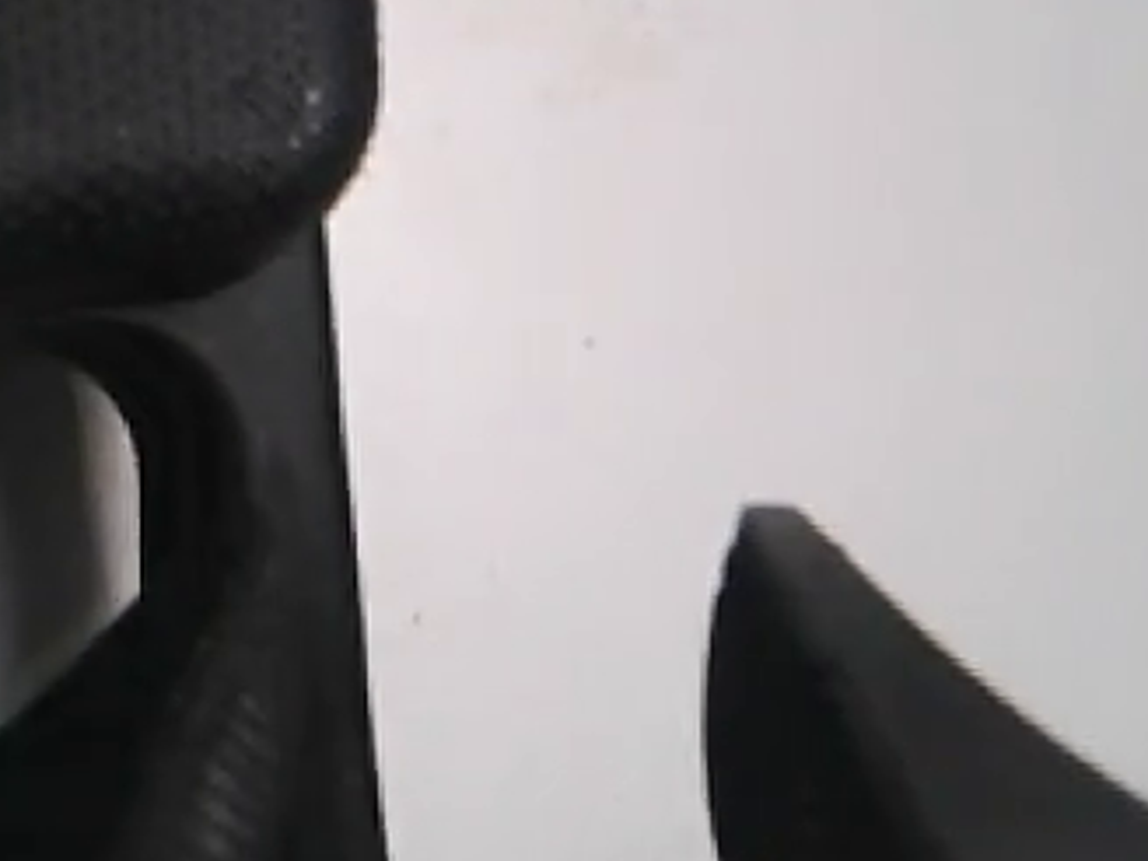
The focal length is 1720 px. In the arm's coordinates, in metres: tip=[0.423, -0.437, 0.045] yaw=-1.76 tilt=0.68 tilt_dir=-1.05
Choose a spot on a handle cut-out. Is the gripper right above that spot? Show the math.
Handle cut-out: pixel (5, 551)
Where the gripper would land: (154, 581)
Gap right in the image ~ -0.018 m
Gap up in the image ~ 0.005 m
Image right, in the arm's axes = (cos(yaw), sin(yaw)) = (cos(-1.76), sin(-1.76)) = (-0.188, -0.982)
Image up, in the arm's axes = (-sin(yaw), cos(yaw)) = (0.982, -0.188)
Move = gap right * image right + gap up * image up = -0.018 * (-0.188, -0.982) + 0.005 * (0.982, -0.188) = (0.008, 0.017) m
Goal = tip + move = (0.423, -0.437) + (0.008, 0.017) = (0.431, -0.420) m
Length of the move = sqrt(0.008**2 + 0.017**2) = 0.019 m
Lined up (within 0.02 m)? 0.019 < 0.02, so yes
